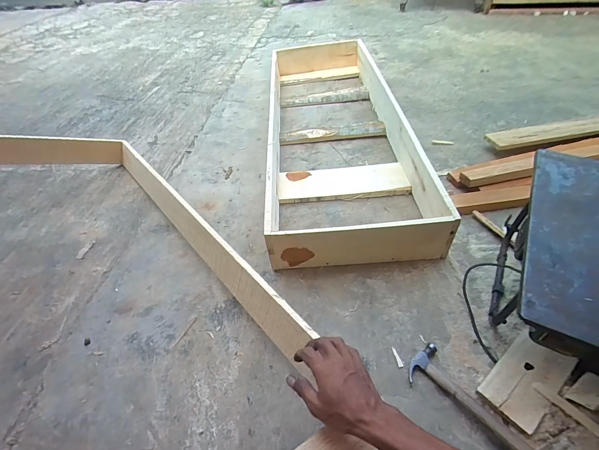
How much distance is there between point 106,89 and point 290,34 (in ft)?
4.150

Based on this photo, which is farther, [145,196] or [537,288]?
[145,196]

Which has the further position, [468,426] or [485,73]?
[485,73]

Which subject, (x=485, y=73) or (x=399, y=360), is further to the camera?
(x=485, y=73)

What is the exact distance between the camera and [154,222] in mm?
1017

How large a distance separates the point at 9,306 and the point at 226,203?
64.5 centimetres

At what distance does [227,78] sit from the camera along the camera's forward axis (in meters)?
1.779

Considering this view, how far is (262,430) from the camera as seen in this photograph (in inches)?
23.14

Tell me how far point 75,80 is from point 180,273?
1.743 meters

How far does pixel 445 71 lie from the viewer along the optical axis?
155.4cm

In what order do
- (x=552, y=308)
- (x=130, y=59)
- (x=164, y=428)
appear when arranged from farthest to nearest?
(x=130, y=59) > (x=164, y=428) > (x=552, y=308)

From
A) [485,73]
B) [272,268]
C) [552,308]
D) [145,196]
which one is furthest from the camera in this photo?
[485,73]

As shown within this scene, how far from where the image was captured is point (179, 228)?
0.937 meters

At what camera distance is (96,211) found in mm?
1060

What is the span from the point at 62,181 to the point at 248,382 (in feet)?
3.584

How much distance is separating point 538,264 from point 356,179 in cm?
61.3

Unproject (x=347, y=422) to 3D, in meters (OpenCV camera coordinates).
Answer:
(0.060, 0.246, 0.379)

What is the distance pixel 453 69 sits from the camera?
1.548 metres

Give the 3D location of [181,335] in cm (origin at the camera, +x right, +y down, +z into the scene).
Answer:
(-28.5, 26.9, 73.8)

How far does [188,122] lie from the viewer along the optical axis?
144.8 cm

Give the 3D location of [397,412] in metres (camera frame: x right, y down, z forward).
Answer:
(0.124, 0.237, 0.385)

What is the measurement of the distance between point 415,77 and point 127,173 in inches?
56.30

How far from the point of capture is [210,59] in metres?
1.991
